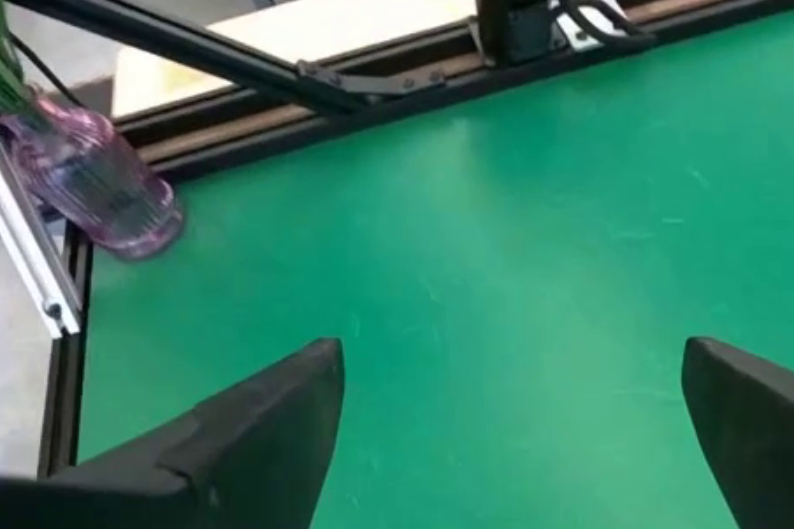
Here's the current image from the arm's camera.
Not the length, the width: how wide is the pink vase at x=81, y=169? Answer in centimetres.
Somewhere near 6.2 centimetres.
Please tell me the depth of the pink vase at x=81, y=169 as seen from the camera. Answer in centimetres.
Estimated at 35.7 centimetres.
